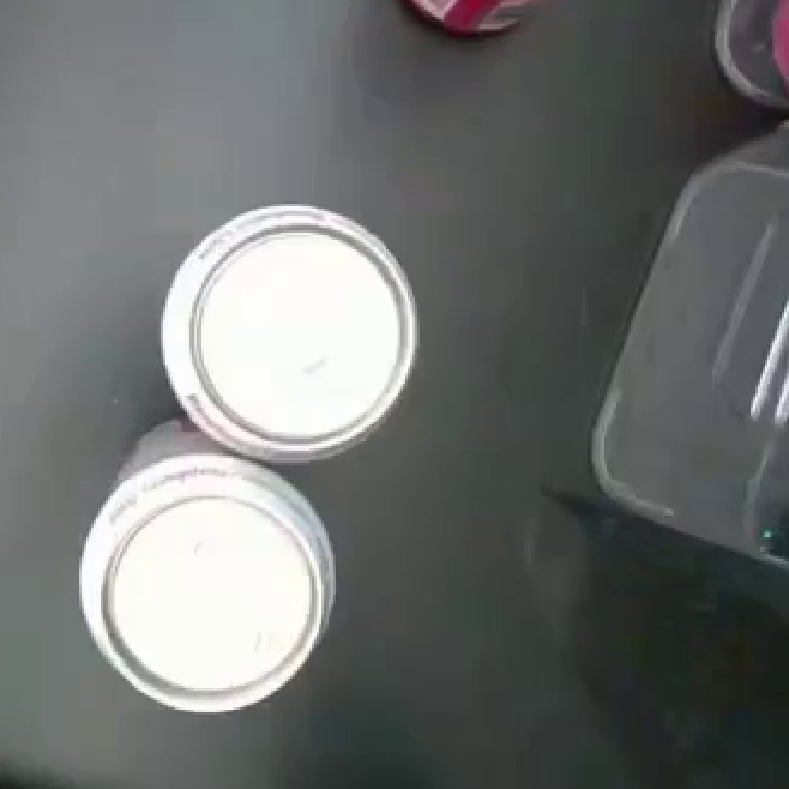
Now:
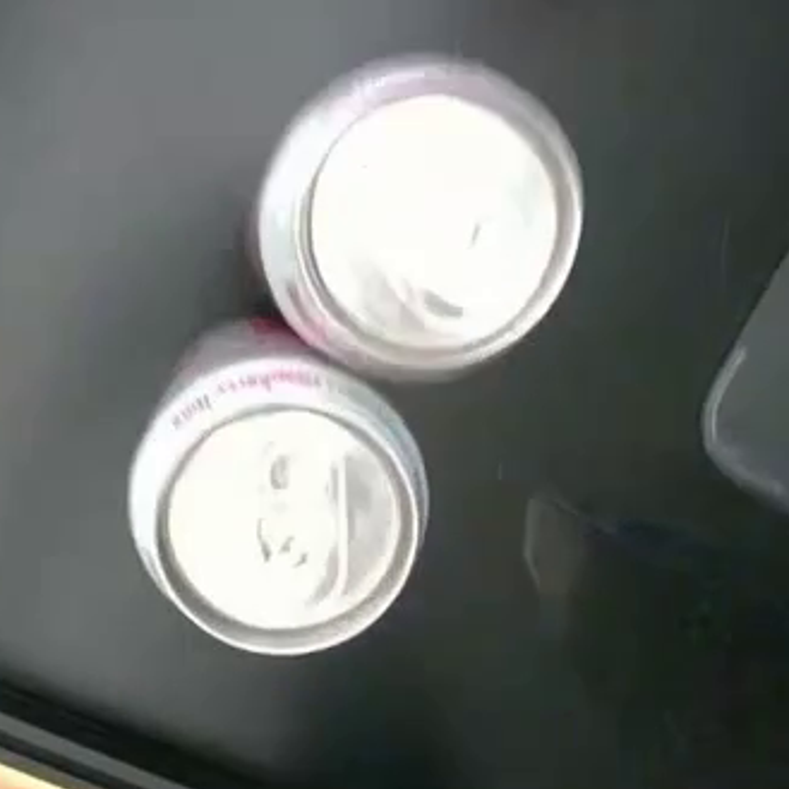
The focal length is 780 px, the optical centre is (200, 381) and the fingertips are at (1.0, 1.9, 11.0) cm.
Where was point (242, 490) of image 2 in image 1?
[173, 573]
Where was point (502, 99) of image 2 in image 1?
[345, 232]
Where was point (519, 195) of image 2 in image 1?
[362, 318]
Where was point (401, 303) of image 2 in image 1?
[281, 401]
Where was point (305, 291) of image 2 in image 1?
[204, 398]
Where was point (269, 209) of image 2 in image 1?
[167, 333]
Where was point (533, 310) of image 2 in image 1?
[389, 394]
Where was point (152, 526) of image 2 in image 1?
[100, 615]
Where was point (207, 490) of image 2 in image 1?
[143, 577]
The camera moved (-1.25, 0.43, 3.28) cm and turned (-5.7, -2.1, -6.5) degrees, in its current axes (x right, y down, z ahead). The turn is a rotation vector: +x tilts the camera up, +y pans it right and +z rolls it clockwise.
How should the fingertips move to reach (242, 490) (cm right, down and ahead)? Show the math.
In image 1: (173, 573)
Lens distortion: small
Corrected for the turn = (173, 573) rotated by (5.7, 2.1, 6.5) degrees = (185, 490)
Shift in x = 185 − 242 = -57 px
Pixels from centre = 185 − 200 = -15 px
Depth = (focal length × move right − pixels from centre × move ahead) / shift = (780 × (-1.25) − (-15) × 3.28) / (-57) = (-975 − (-49.2)) / (-57) = -925.8 / (-57) = 16.2 cm
Right of the camera = (x − centre x) × depth / focal length = (242 − 200) × 16.2 / 780 = 0.9 cm
Down from the camera = (y − centre y) × depth / focal length = (490 − 381) × 16.2 / 780 = 2.3 cm
Offset = (right, down, depth) − fingertips = (0.9, 2.3, 16.2) − (1.0, 1.9, 11.0) = (-0.1, 0.4, 5.2) cm
Would closing now pinch that exact spot? no
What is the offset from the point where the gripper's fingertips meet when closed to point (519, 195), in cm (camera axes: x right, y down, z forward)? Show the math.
In image 1: (362, 318)
Lens distortion: small
Corrected for the turn = (362, 318) rotated by (5.7, 2.1, 6.5) degrees = (405, 259)
Shift in x = 405 − 519 = -114 px
Pixels from centre = 405 − 200 = 205 px
Depth = (focal length × move right − pixels from centre × move ahead) / shift = (780 × (-1.25) − 205 × 3.28) / (-114) = (-975 − 672.4) / (-114) = -1647.4 / (-114) = 14.5 cm
Right of the camera = (x − centre x) × depth / focal length = (519 − 200) × 14.5 / 780 = 5.9 cm
Down from the camera = (y − centre y) × depth / focal length = (195 − 381) × 14.5 / 780 = -3.5 cm
Offset = (right, down, depth) − fingertips = (5.9, -3.5, 14.5) − (1.0, 1.9, 11.0) = (4.9, -5.4, 3.5) cm
Would closing now pinch that exact spot? no
